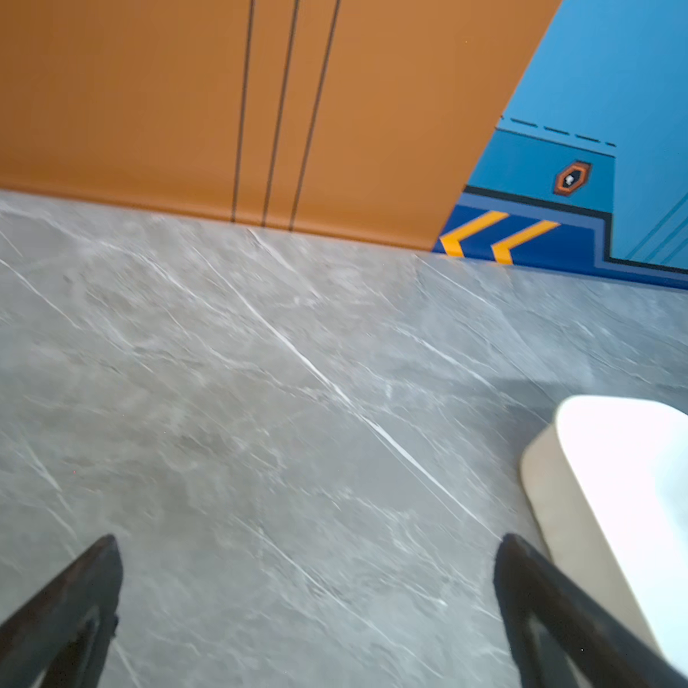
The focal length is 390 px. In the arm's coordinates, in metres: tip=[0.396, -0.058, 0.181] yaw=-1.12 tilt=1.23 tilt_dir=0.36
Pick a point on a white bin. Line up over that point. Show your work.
White bin: at (666, 534)
Going straight down, the gripper lands at: (246, 648)
Gap right in the image ≈ 0.339 m
Gap up in the image ≈ 0.077 m
Image right, in the arm's axes = (cos(yaw), sin(yaw)) = (cos(-1.12), sin(-1.12)) = (0.436, -0.900)
Image up, in the arm's axes = (-sin(yaw), cos(yaw)) = (0.900, 0.436)
Move = gap right × image right + gap up × image up = 0.339 × (0.436, -0.900) + 0.077 × (0.900, 0.436) = (0.217, -0.272) m
Target = tip + move = (0.396, -0.058) + (0.217, -0.272) = (0.613, -0.330) m
Distance to move = √(0.217² + (-0.272)²) = 0.348 m
Lined up before the move (within 0.02 m)? 0.348 ≥ 0.02, so no
